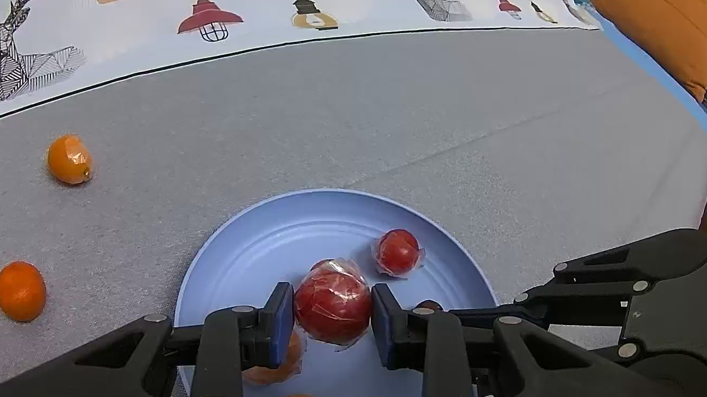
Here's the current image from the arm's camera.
How wide does the hand have to open to take the red fruit at column 398, row 252? I need it in cm.
3 cm
Which object lies further away from the lens, the light blue plate at column 282, row 235 or the orange at column 19, row 286?
the light blue plate
